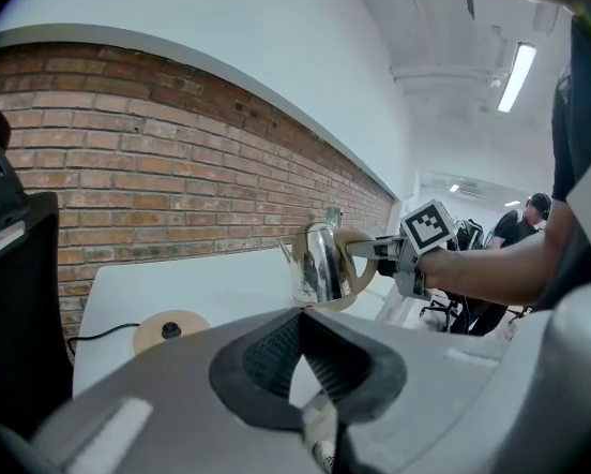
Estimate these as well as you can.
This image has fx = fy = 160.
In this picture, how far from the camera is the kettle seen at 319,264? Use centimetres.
Estimated at 33 cm.
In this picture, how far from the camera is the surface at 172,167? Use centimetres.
Estimated at 45 cm.
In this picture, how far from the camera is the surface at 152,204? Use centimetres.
Estimated at 44 cm.
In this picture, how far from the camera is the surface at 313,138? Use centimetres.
Estimated at 88 cm.
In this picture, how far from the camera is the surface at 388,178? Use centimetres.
Estimated at 179 cm.
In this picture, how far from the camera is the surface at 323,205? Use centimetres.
Estimated at 116 cm.
